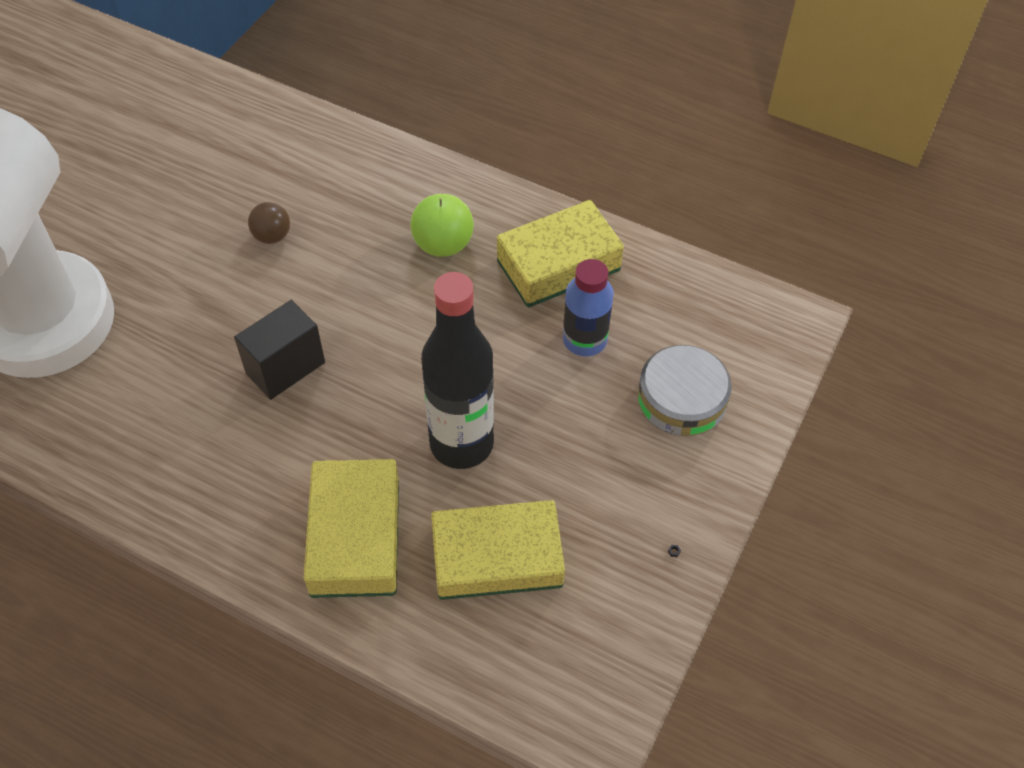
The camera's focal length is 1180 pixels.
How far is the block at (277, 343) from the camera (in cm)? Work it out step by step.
Actual size ≈ 7.0 cm
Edges: (261, 319), (300, 378)
Size in the image = sqrt((300 - 261)^2 + (378 - 319)^2) = 71 px
Depth = focal length * actual size / size in the image = 1180 * 7.0 / 71 = 116.3 cm
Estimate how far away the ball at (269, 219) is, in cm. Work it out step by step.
Actual size ≈ 4.1 cm
Edges: (269, 202), (269, 243)
Size in the image = 243 - 202 = 41 px
Depth = focal length * actual size / size in the image = 1180 * 4.1 / 41 = 118.0 cm
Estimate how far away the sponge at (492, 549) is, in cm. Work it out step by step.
Actual size ≈ 10.7 cm
Edges: (435, 555), (560, 543)
Size in the image = sqrt((560 - 435)^2 + (555 - 543)^2) = 126 px
Depth = focal length * actual size / size in the image = 1180 * 10.7 / 126 = 100.2 cm
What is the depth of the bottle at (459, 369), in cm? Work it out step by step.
Actual size ≈ 5.8 cm
Edges: (422, 371), (492, 369)
Size in the image = sqrt((492 - 422)^2 + (371 - 369)^2) = 70 px
Depth = focal length * actual size / size in the image = 1180 * 5.8 / 70 = 97.8 cm
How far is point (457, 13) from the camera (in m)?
2.592
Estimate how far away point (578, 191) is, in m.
2.306
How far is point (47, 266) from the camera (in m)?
1.077
